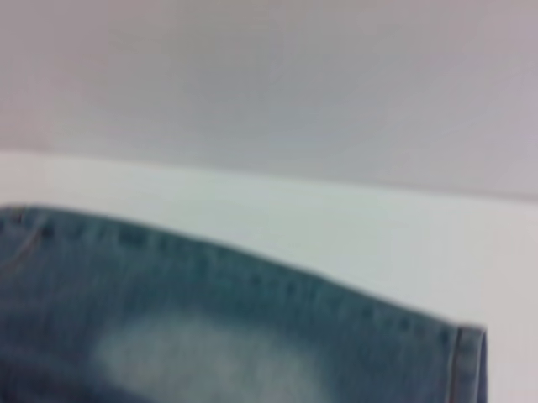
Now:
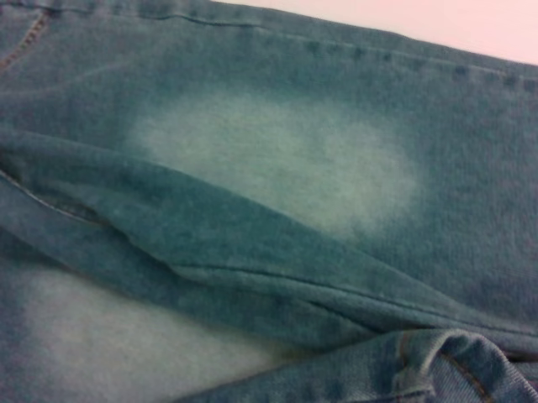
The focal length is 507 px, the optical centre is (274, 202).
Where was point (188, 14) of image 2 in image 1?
[159, 244]
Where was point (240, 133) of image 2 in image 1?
[188, 352]
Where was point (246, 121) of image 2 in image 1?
[195, 341]
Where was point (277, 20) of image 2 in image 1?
[230, 256]
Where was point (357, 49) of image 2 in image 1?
[290, 286]
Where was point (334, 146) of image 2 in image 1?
[265, 369]
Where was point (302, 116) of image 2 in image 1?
[241, 340]
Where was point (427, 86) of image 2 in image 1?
[341, 323]
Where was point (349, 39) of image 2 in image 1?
[284, 277]
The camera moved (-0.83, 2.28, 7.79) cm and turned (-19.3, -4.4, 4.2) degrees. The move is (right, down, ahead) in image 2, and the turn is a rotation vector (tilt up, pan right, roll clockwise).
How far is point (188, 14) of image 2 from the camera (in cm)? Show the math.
Match in image 1: (159, 244)
Lens distortion: small
With the camera's turn undone = (159, 244) rotated by (19.3, 4.4, -4.2) degrees = (194, 78)
Shift in y = 78 - 14 = 64 px
Pixels from centre = 78 - 202 = -124 px
Depth = (focal length * move down - pixels from centre * move ahead) / shift = (507 * 2.28 - (-124) * 7.79) / 64 = (1155.96 - (-965.96)) / 64 = 2121.92 / 64 = 33.2 cm
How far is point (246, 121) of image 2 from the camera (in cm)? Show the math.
Match in image 1: (195, 341)
Lens distortion: small
With the camera's turn undone = (195, 341) rotated by (19.3, 4.4, -4.2) degrees = (241, 170)
Shift in y = 170 - 121 = 49 px
Pixels from centre = 170 - 202 = -32 px
Depth = (focal length * move down - pixels from centre * move ahead) / shift = (507 * 2.28 - (-32) * 7.79) / 49 = (1155.96 - (-249.28)) / 49 = 1405.24 / 49 = 28.7 cm
